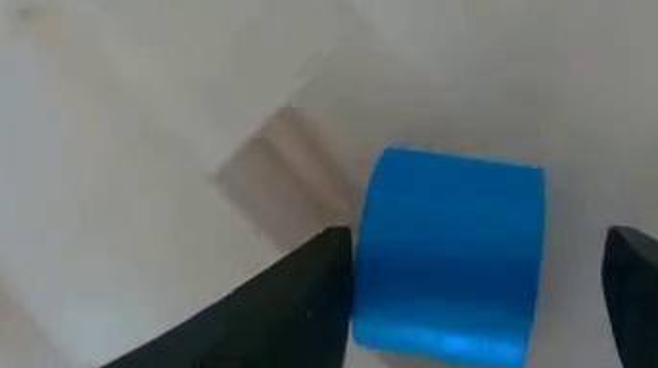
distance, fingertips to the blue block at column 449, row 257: 1.2cm
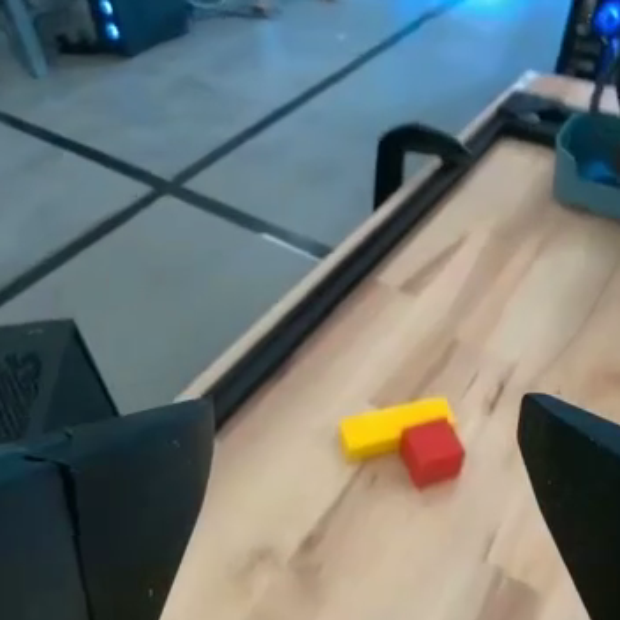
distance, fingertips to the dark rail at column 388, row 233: 44.1cm
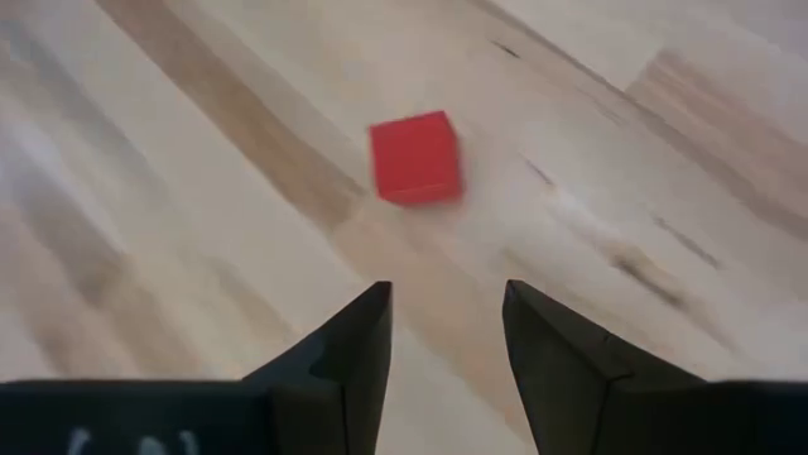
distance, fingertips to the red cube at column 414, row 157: 6.7cm
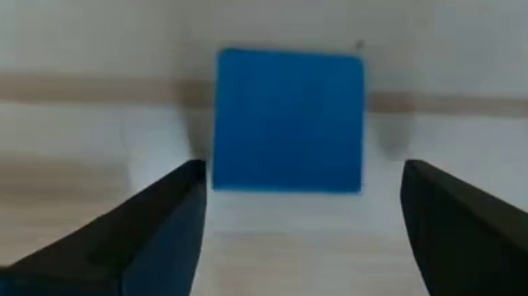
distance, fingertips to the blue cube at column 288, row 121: 2.6cm
